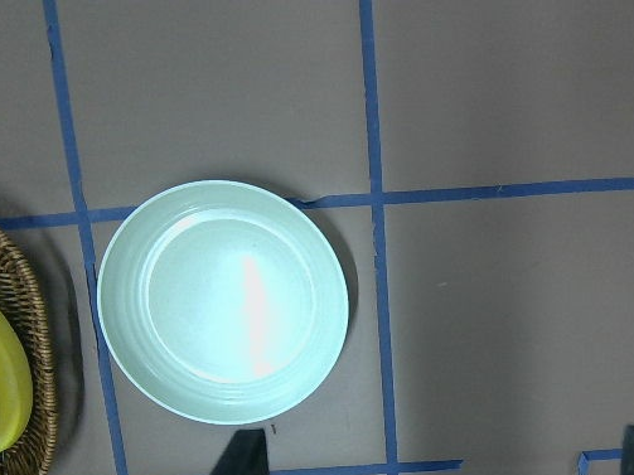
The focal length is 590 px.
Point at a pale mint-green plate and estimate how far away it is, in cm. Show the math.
Pixel: (221, 292)
Endpoints: (98, 302), (347, 302)
Apparent size = 347 - 98 = 249 px
Actual size ≈ 19.7 cm
Depth = focal length · actual size / apparent size = 590 · 19.7 / 249 = 46.7 cm
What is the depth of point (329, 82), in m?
0.458
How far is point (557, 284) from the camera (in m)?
0.493
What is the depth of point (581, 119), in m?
0.467
